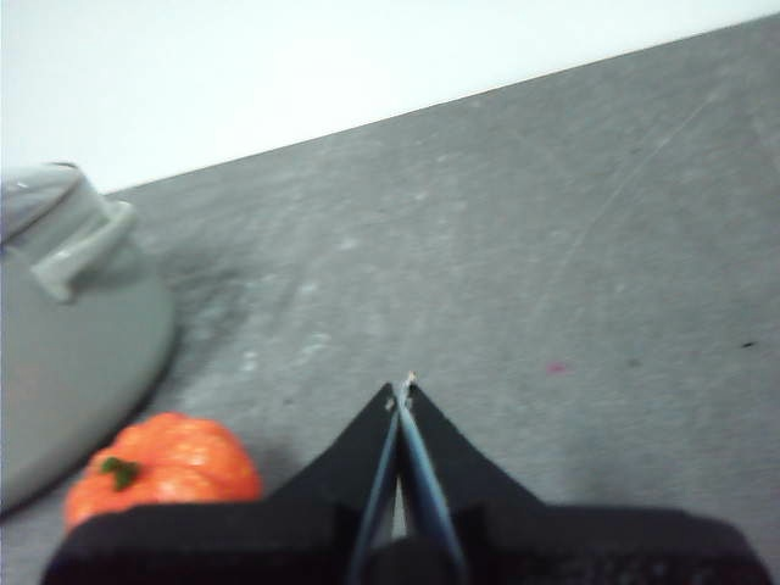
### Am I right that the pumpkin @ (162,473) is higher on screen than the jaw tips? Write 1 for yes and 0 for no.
0.

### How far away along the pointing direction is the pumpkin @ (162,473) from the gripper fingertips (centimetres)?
Looks like 7.7 centimetres.

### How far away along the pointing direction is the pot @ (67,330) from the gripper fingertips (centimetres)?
Looks like 16.1 centimetres.

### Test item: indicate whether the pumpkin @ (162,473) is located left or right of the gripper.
Going by the photo, left.

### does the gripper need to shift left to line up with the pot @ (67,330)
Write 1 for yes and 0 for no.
1

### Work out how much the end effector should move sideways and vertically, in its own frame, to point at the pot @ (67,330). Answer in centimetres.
Shift 18.3 centimetres left and 5.8 centimetres down.

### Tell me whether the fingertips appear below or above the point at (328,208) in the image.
The fingertips appear below the point at (328,208) in the image.

